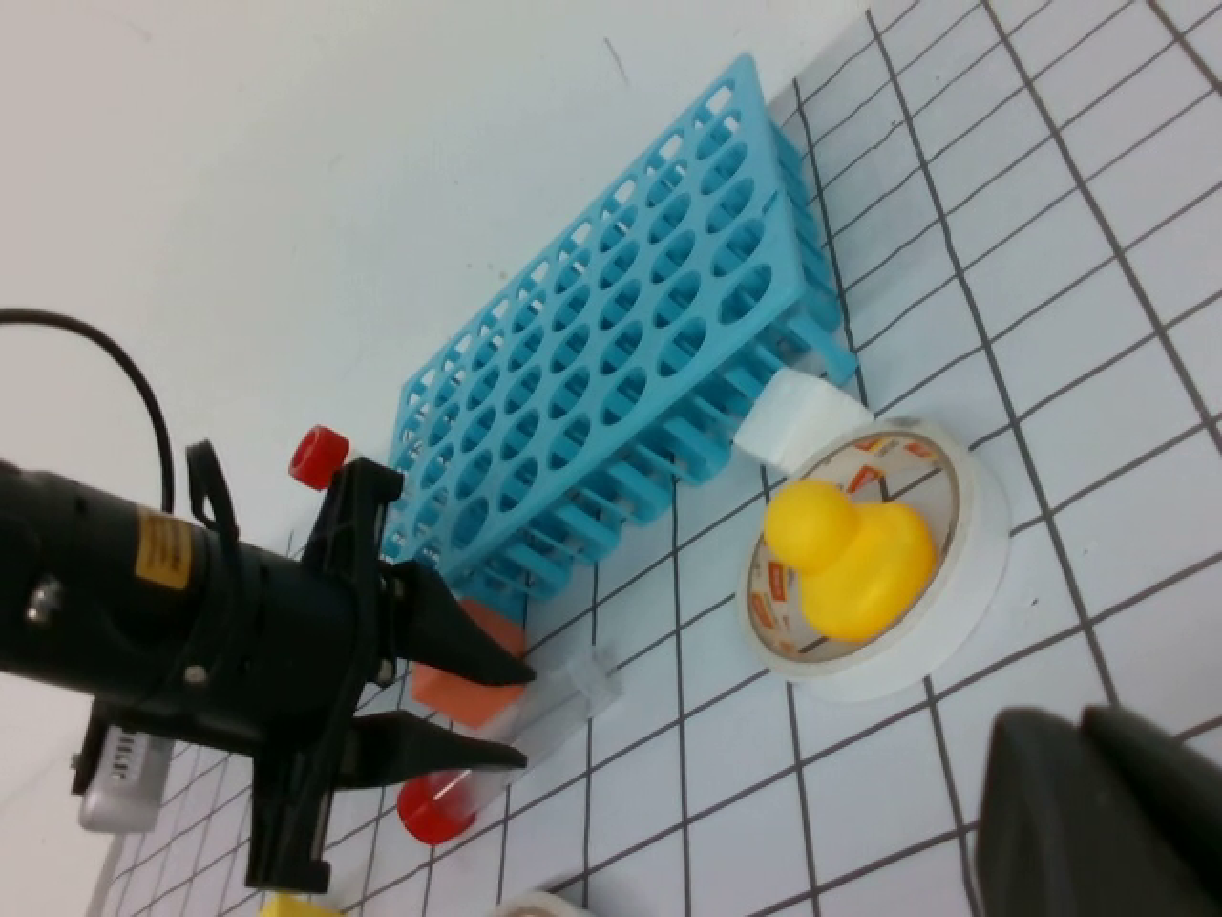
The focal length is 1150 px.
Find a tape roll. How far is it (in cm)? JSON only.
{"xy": [905, 457], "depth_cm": 36.4}
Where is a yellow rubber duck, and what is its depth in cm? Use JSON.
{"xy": [863, 558], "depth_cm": 33.2}
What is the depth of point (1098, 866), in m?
0.083
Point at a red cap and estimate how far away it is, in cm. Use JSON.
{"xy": [319, 457], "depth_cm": 51.2}
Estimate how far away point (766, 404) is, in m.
0.402
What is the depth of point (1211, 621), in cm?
27.2
